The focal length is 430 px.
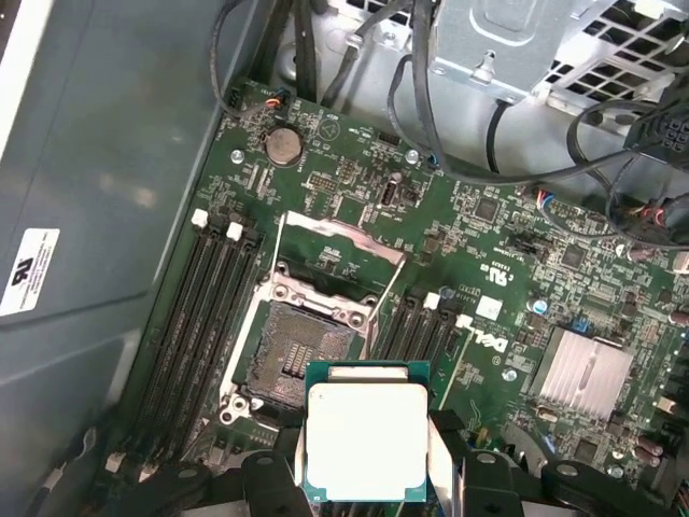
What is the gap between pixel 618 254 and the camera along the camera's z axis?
0.251m

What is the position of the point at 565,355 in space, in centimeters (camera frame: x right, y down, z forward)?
(12.8, 5.3, 24.5)

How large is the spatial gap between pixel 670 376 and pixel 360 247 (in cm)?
20.4

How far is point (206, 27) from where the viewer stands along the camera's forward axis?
0.195 meters

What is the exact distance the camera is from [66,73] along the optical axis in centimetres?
12.2

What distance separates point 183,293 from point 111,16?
15.1 cm

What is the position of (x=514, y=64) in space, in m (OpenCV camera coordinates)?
(0.066, -0.078, 0.165)

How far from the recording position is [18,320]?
0.477ft

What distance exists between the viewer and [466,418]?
25.6 centimetres

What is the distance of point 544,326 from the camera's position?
0.253 meters

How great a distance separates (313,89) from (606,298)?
0.217 m

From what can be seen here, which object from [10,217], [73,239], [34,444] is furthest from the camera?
[34,444]

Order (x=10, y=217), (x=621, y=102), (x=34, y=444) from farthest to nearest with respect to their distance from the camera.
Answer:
1. (x=621, y=102)
2. (x=34, y=444)
3. (x=10, y=217)

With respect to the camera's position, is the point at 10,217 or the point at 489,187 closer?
the point at 10,217

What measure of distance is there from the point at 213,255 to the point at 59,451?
0.411 ft

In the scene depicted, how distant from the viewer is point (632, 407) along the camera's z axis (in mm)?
256

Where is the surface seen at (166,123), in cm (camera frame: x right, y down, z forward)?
(-8.1, -6.4, 19.3)

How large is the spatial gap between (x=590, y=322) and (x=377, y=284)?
0.130 m

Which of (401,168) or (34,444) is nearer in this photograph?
(34,444)

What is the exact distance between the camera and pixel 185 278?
0.250 metres

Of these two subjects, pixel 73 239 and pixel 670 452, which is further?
pixel 670 452

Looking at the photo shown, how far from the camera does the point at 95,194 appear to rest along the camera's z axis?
0.526 feet

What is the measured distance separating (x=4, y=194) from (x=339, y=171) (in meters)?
0.164
